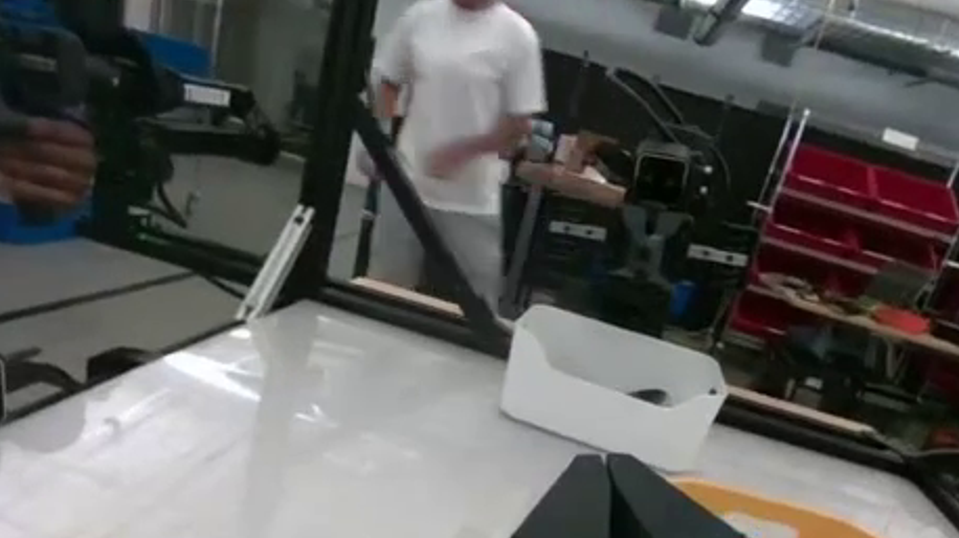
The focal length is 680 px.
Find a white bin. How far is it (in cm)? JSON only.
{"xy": [637, 359], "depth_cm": 69.4}
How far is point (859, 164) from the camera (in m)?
4.207
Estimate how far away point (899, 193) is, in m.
4.183
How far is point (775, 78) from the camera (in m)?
4.427
